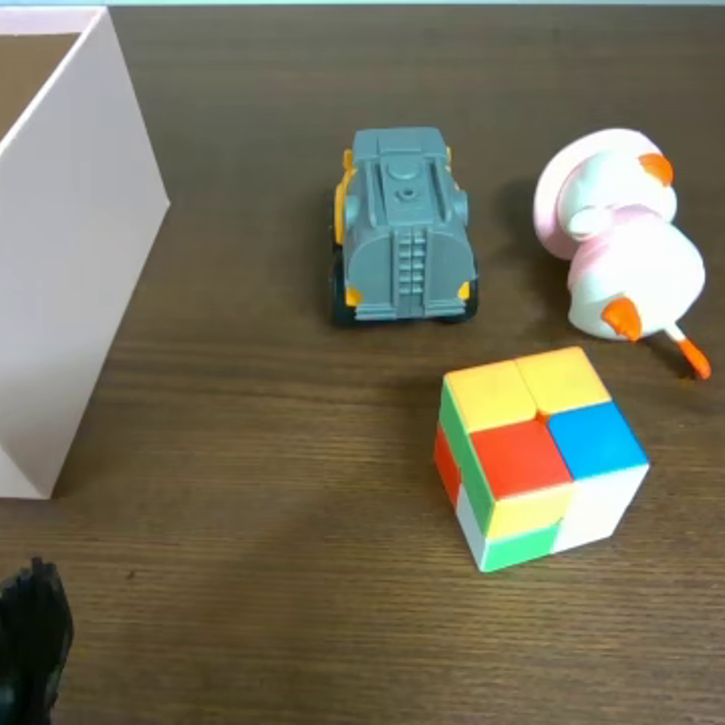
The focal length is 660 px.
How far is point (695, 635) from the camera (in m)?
0.210
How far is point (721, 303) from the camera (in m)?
0.311
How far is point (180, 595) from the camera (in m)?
0.221
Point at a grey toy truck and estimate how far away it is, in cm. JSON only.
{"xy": [405, 222], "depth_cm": 24.2}
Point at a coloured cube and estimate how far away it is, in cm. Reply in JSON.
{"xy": [540, 458], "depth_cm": 19.6}
